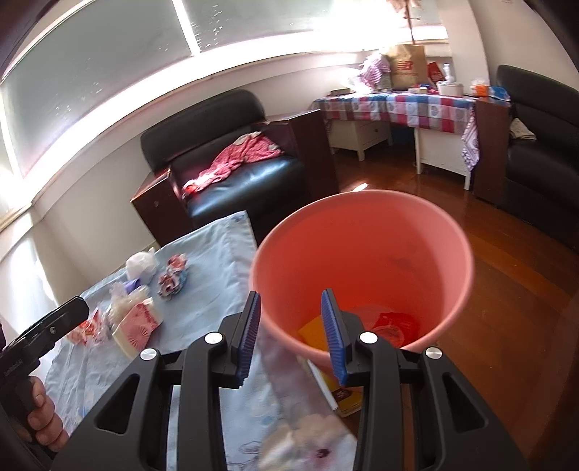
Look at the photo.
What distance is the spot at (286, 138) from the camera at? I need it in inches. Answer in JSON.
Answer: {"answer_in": 37.1}
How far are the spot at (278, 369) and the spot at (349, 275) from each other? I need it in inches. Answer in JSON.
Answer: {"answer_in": 7.8}
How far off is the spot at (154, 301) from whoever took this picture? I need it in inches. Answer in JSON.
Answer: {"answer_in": 11.3}
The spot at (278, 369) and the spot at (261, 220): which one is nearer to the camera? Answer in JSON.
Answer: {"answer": "spot at (278, 369)"}
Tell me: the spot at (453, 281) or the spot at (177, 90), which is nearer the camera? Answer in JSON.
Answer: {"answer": "spot at (453, 281)"}
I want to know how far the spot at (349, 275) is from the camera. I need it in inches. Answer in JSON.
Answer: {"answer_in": 12.9}
